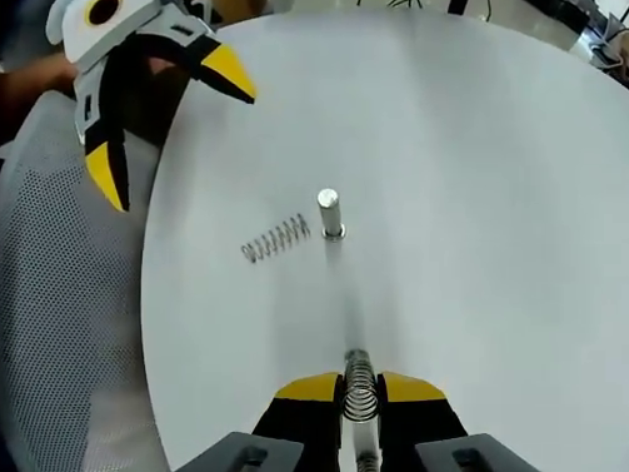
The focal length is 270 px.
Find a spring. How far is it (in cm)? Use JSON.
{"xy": [279, 239], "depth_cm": 19.4}
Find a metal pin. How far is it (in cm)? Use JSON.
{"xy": [334, 232], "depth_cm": 18.4}
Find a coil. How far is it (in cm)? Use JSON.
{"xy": [370, 471], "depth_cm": 14.2}
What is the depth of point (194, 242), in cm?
19.4
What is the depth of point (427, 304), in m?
0.183
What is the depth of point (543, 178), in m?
0.212
